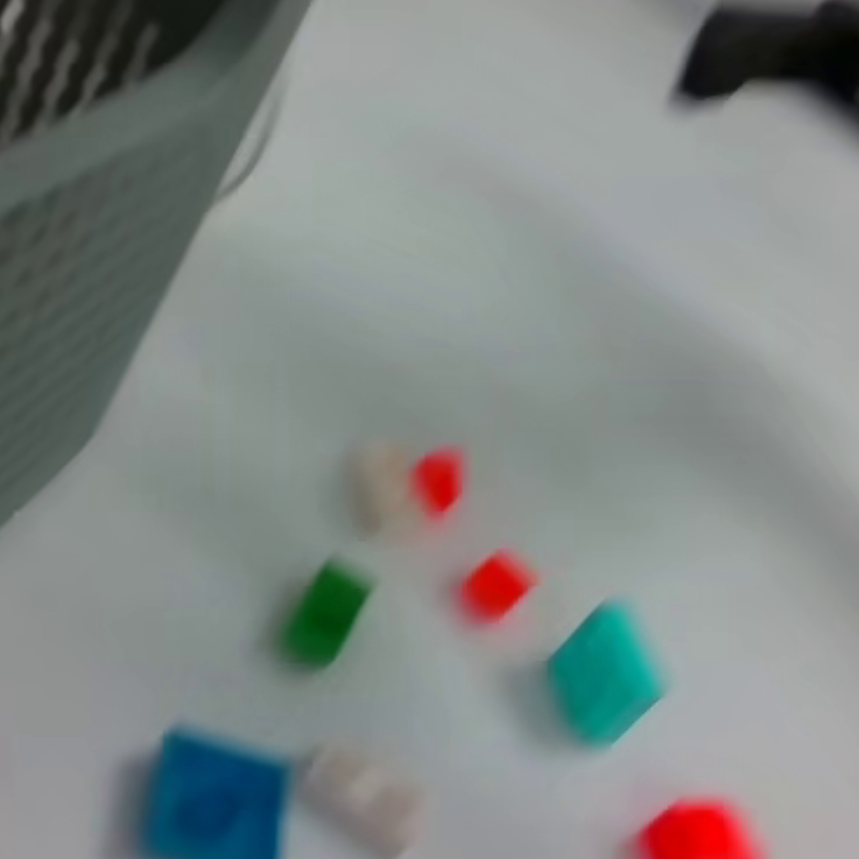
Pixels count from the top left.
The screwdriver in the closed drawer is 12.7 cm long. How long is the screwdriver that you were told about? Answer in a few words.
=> 12.7 cm
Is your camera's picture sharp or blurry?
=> Blurry
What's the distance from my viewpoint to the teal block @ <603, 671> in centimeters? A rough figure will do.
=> 41 cm
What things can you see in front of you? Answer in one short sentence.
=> I see a grey basket, red, green, teal, blue and pale beige blocks on a white surface, and part of a dark object at the top right.
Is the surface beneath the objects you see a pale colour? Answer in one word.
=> Yes
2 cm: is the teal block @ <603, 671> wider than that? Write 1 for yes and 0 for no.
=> 1
